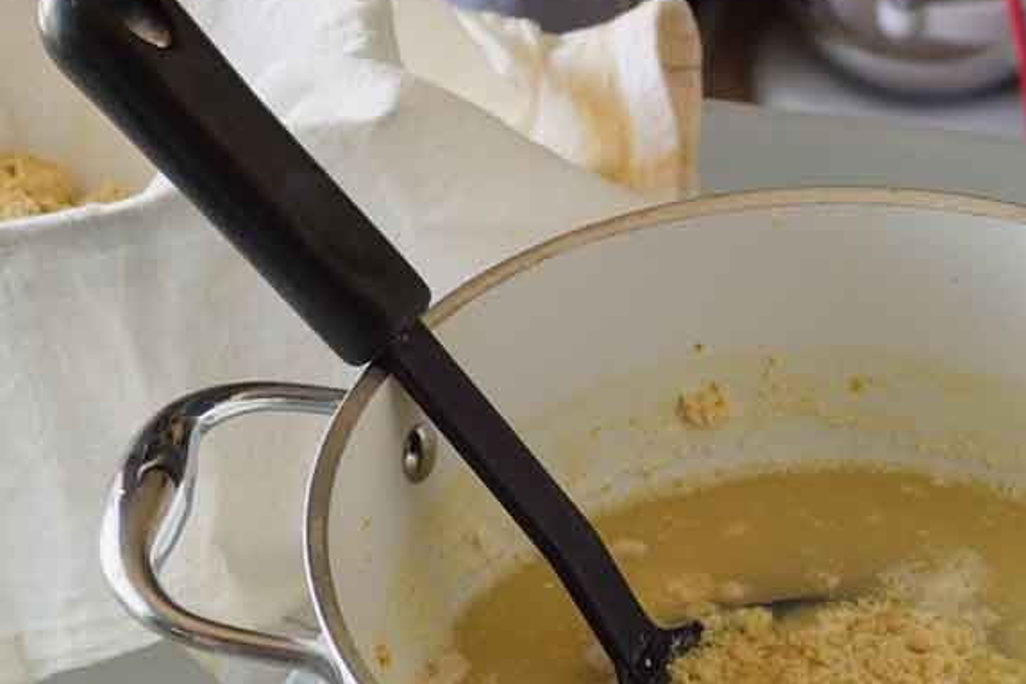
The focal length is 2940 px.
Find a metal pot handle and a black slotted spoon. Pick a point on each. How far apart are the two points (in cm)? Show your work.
Metal pot handle: pixel (165, 518), depth: about 71.1 cm
Black slotted spoon: pixel (329, 270), depth: about 71.7 cm
Difference in the image plane: about 7.2 cm
Depth difference = 71.7 - 71.1 = 0.6 cm
Straight-line distance = sqrt(difference in the image plane^2 + depth difference^2) = sqrt(7.2^2 + 0.6^2) = 7.2 cm
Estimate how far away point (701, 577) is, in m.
0.862
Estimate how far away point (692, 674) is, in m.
0.800
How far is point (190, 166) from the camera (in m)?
0.708
